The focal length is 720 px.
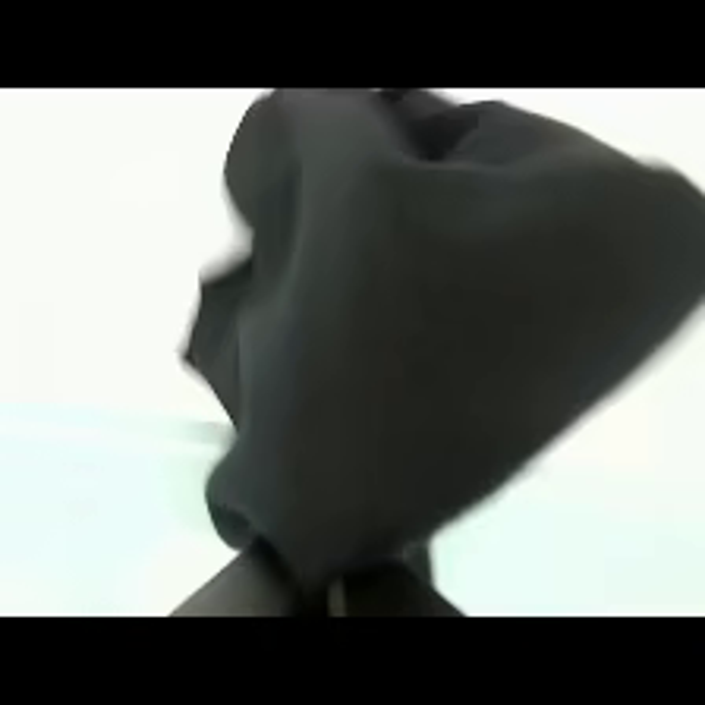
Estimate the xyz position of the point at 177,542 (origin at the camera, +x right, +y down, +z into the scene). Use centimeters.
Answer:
(-8.5, 10.0, 47.8)

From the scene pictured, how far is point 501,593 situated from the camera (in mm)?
416

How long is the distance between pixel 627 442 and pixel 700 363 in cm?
5.2

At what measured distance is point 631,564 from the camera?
38.9 cm

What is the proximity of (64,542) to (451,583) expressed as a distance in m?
0.266

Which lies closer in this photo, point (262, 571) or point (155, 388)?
point (262, 571)

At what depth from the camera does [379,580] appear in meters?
0.147

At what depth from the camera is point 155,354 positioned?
45.8cm

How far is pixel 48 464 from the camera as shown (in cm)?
49.6

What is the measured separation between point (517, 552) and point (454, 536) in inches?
1.41

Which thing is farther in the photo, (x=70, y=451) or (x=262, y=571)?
(x=70, y=451)

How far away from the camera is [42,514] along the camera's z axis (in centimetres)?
50.4

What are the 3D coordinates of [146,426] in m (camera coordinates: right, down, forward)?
(-0.104, 0.023, 0.471)

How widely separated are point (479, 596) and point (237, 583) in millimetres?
310

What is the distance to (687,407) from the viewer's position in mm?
368

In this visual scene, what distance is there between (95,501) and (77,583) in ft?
0.206

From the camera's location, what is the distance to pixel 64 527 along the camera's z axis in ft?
1.646

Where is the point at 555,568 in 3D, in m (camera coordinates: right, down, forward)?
(0.139, 0.098, 0.402)

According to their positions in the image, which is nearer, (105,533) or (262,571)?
(262,571)

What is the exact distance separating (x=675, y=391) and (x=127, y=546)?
349mm

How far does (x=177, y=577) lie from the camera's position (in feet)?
1.580
